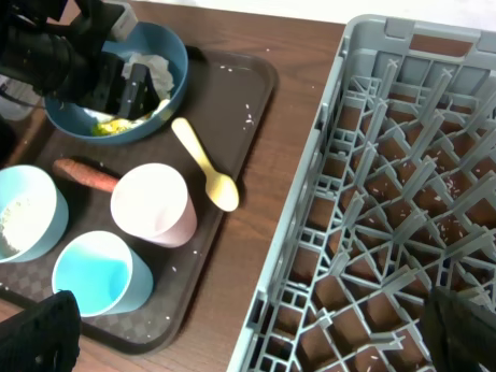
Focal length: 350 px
Before grasping the bowl at (22, 182), should you move the gripper right? No
After going 18 centimetres forward, am I still short of the brown serving tray at (224, 90)? Yes
how far ahead along the gripper direction is the bowl at (22, 182)
Answer in centimetres. Leave out the unit. 32.0
can u tell if the brown serving tray at (224, 90) is left or right of gripper left
